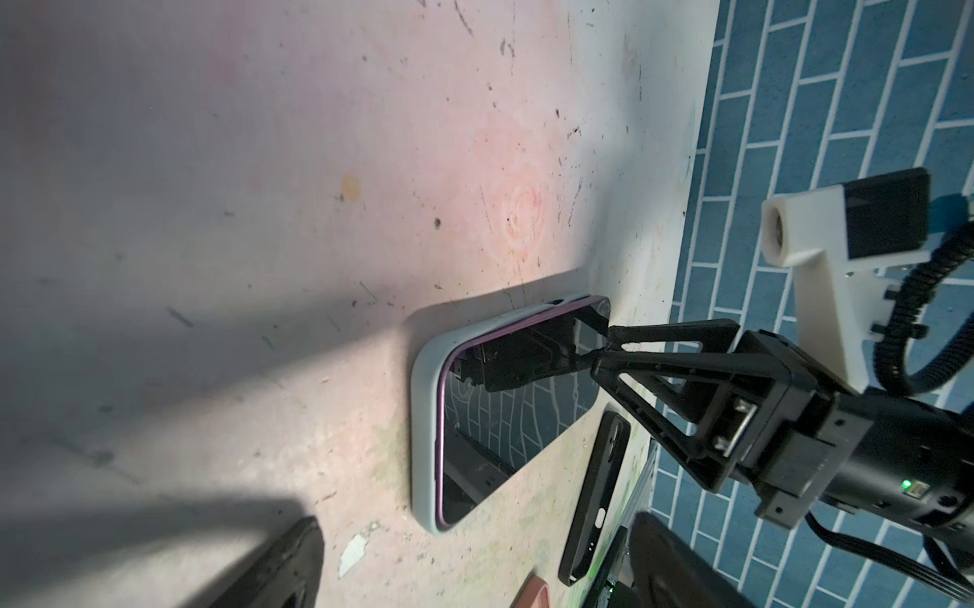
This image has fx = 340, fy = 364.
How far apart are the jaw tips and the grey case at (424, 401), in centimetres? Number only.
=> 3.9
